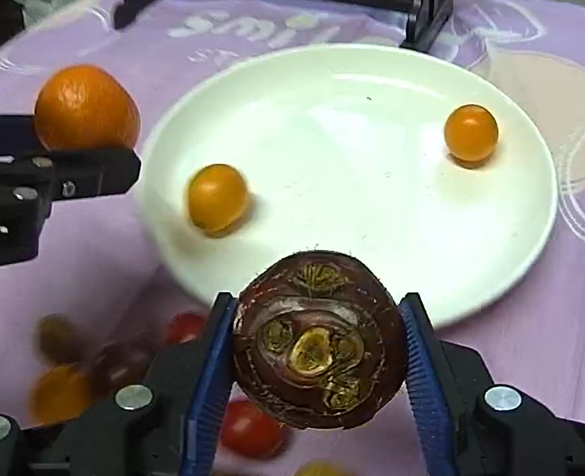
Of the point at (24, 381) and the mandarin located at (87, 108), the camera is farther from the point at (24, 381).
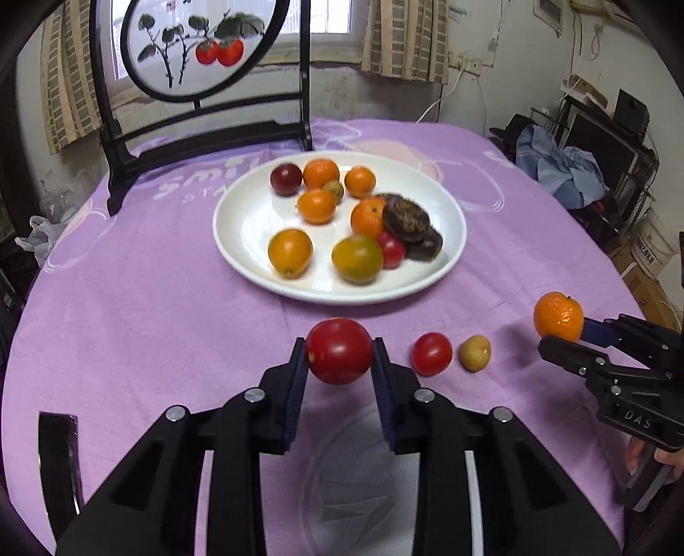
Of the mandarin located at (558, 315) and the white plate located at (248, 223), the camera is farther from the white plate.
